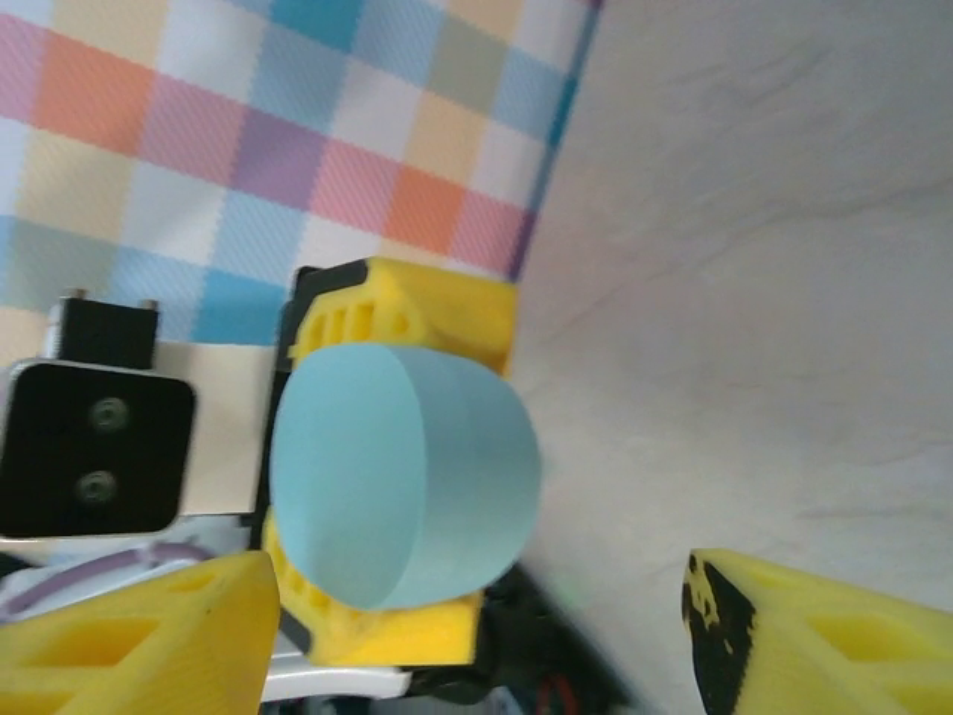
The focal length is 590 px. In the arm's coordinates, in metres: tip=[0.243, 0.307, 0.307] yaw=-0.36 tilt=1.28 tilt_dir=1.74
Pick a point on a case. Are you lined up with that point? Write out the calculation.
Case: pixel (402, 477)
Where the gripper would land if lowered vertically: (478, 580)
Gap right in the image ≈ 0.015 m, after correcting for the viewing angle (in raw pixels, the point is left of the landing spot)
Gap up in the image ≈ 0.010 m
Image right, in the arm's axes = (cos(yaw), sin(yaw)) = (cos(-0.36), sin(-0.36)) = (0.936, -0.352)
Image up, in the arm's axes = (-sin(yaw), cos(yaw)) = (0.352, 0.936)
Move = gap right · image right + gap up · image up = 0.015 · (0.936, -0.352) + 0.010 · (0.352, 0.936) = (0.018, 0.004) m
New position = tip + move = (0.243, 0.307) + (0.018, 0.004) = (0.261, 0.311) m
Length of the move = √(0.018² + 0.004²) = 0.018 m
Lined up (within 0.02 m)? 0.018 < 0.02, so yes
